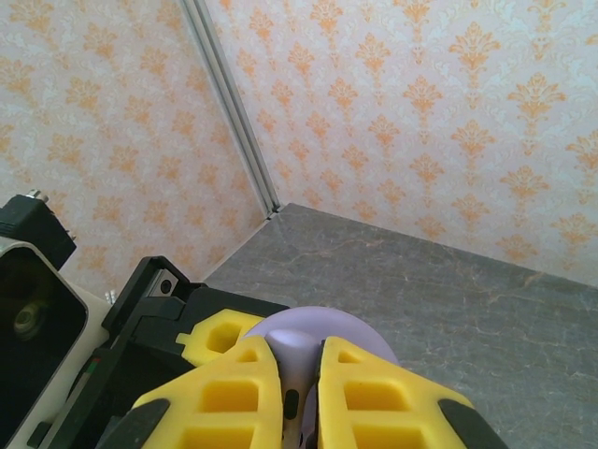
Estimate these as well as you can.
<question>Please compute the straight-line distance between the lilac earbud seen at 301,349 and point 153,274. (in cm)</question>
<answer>Around 9.5 cm.</answer>
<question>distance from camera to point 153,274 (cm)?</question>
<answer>Approximately 15.5 cm.</answer>
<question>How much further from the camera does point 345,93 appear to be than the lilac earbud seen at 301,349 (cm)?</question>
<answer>Point 345,93 is 52.8 cm farther back.</answer>
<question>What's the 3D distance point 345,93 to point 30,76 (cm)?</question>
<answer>About 48.5 cm apart.</answer>
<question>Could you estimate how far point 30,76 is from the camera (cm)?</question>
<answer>I'd say 54.3 cm.</answer>
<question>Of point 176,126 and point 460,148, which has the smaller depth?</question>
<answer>Point 460,148, it seems.</answer>
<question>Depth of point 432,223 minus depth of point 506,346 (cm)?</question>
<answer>I'd say 16.6 cm.</answer>
